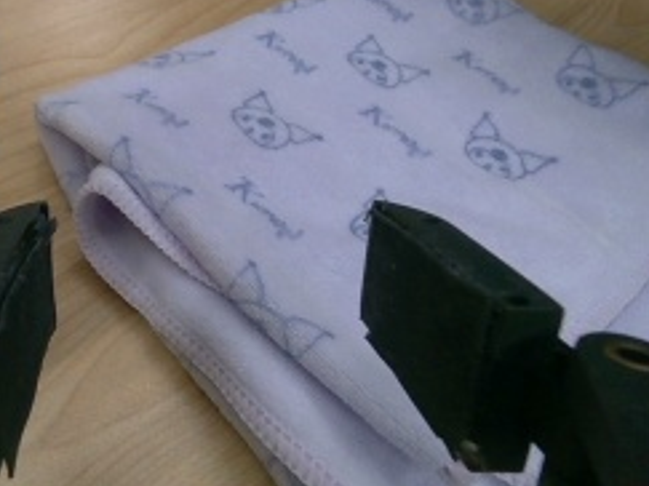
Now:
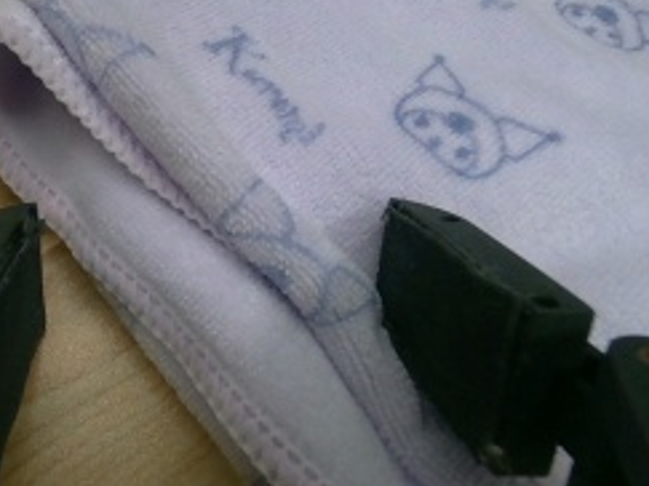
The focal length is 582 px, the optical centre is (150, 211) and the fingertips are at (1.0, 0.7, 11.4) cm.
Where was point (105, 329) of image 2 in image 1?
[170, 373]
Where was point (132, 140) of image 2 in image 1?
[181, 247]
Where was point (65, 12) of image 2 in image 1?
[138, 174]
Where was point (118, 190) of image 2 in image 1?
[176, 280]
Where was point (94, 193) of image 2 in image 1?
[162, 284]
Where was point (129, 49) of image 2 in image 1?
[176, 193]
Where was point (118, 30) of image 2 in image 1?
[170, 183]
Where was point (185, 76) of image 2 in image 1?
[216, 211]
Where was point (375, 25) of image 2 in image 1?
[336, 171]
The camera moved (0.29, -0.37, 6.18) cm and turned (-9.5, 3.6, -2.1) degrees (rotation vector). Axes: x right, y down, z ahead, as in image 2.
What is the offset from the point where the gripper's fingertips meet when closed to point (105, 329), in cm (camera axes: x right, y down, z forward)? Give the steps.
In image 1: (170, 373)
Lens distortion: small
Without the rotation = (170, 373) rotated by (9.5, -3.6, 2.1) degrees = (129, 273)
Disparity in y = 273 - 329 = -56 px
Pixels from centre = 273 - 211 = 62 px
Depth = (focal length × move down - pixels from centre × move ahead) / disparity = (582 × (-0.37) - 62 × 6.18) / (-56) = (-215.34 - 383.16) / (-56) = -598.5 / (-56) = 10.7 cm
Right of the camera = (x - centre x) × depth / focal length = (105 - 150) × 10.7 / 582 = -0.8 cm
Down from the camera = (y - centre y) × depth / focal length = (329 - 211) × 10.7 / 582 = 2.2 cm
Offset = (right, down, depth) - fingertips = (-0.8, 2.2, 10.7) - (1.0, 0.7, 11.4) = (-1.8, 1.5, -0.7) cm
Would closing now pinch that exact spot? maybe
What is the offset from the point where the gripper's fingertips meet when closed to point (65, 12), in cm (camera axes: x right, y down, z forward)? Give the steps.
In image 1: (138, 174)
Lens distortion: small
Without the rotation = (138, 174) rotated by (9.5, -3.6, 2.1) degrees = (104, 74)
Disparity in y = 74 - 12 = 62 px
Pixels from centre = 74 - 211 = -137 px
Depth = (focal length × move down - pixels from centre × move ahead) / disparity = (582 × (-0.37) - (-137) × 6.18) / 62 = (-215.34 - (-846.66)) / 62 = 631.32 / 62 = 10.2 cm
Right of the camera = (x - centre x) × depth / focal length = (65 - 150) × 10.2 / 582 = -1.5 cm
Down from the camera = (y - centre y) × depth / focal length = (12 - 211) × 10.2 / 582 = -3.5 cm
Offset = (right, down, depth) - fingertips = (-1.5, -3.5, 10.2) - (1.0, 0.7, 11.4) = (-2.5, -4.2, -1.2) cm
Would closing now pinch that exact spot? no
